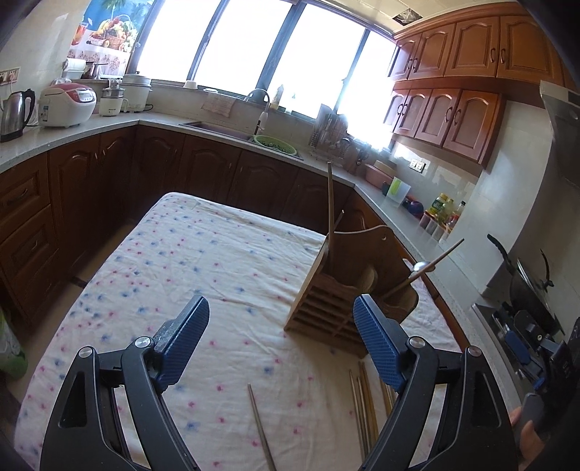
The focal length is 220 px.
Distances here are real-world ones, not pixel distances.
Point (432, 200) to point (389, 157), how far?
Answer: 0.76 m
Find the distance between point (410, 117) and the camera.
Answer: 1.22 m
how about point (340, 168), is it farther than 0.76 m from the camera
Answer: Yes
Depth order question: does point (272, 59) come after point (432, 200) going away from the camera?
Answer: Yes
